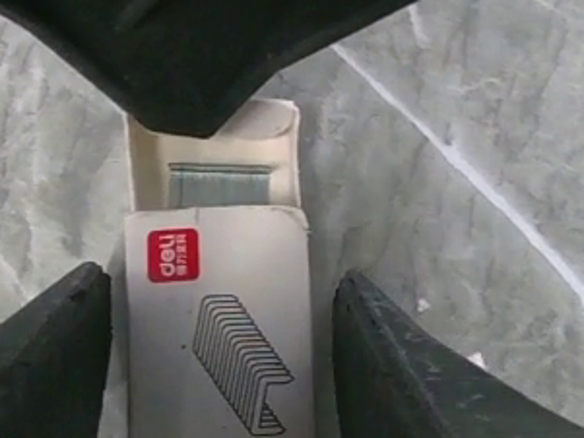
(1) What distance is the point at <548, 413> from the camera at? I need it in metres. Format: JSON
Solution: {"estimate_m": 0.087}
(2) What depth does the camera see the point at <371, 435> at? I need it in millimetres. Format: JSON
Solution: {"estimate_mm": 99}
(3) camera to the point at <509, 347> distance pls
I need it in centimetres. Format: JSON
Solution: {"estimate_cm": 15.4}
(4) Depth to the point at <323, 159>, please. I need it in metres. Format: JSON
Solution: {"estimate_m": 0.160}
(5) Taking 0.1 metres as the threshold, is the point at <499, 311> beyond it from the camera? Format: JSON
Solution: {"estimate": true}
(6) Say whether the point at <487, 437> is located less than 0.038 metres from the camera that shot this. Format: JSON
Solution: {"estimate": false}
